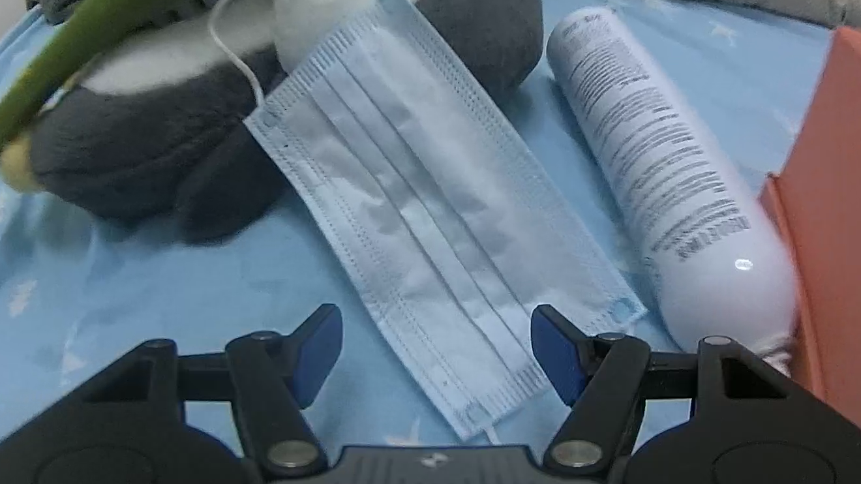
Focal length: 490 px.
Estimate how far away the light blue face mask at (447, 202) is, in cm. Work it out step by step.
True size ≈ 9.0 cm
Endpoints: (347, 275), (526, 146)
Size in the image = √((526 − 347)² + (275 − 146)²) = 221 px
Distance from the camera = focal length × true size ÷ size in the image = 490 × 9.0 ÷ 221 = 20.0 cm
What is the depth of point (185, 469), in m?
0.048
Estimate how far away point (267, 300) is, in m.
0.204
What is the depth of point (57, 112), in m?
0.193
